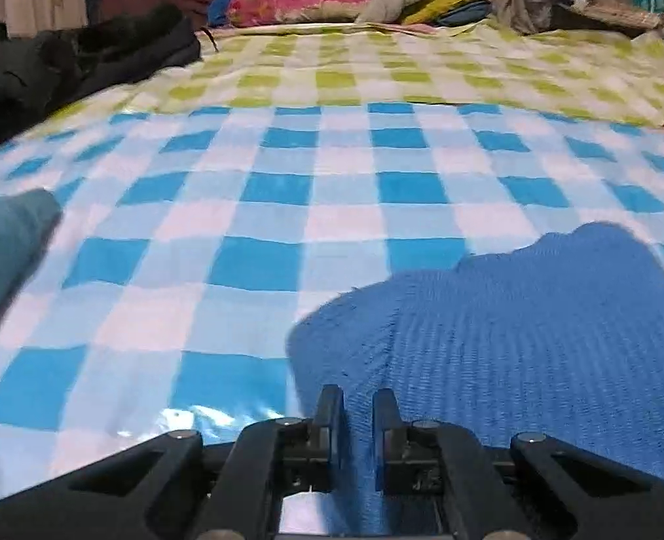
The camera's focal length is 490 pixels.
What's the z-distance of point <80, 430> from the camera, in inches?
7.8
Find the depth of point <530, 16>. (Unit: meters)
1.787
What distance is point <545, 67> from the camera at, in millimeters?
812
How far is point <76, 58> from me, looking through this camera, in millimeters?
744
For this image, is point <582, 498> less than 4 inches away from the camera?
yes
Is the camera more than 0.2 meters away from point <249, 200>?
yes
